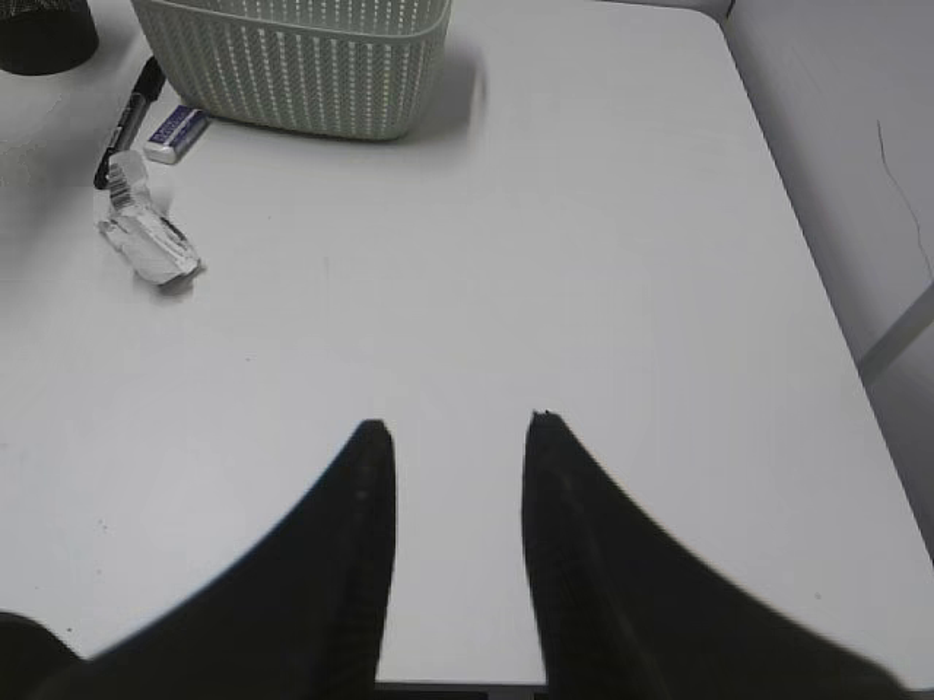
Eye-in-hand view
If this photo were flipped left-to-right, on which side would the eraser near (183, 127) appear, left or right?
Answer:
right
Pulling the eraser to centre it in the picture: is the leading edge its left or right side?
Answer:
right
